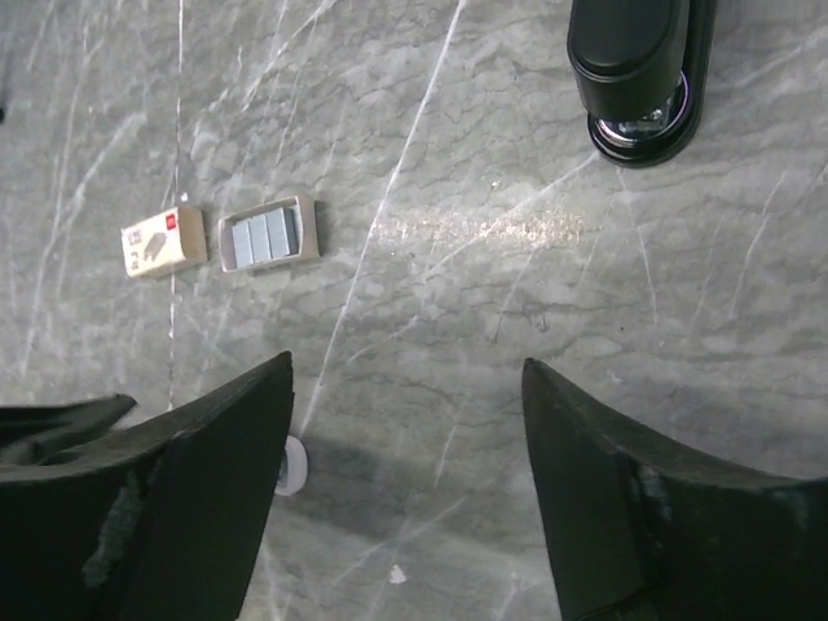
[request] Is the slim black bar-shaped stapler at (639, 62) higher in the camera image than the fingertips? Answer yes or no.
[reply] yes
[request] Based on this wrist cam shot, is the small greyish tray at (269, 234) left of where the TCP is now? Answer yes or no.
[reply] yes
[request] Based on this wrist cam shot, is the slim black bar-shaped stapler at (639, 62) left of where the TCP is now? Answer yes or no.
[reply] no
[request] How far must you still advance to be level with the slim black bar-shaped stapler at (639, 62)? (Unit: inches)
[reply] ~2 in
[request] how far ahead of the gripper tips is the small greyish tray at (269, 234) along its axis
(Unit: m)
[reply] ~0.11 m
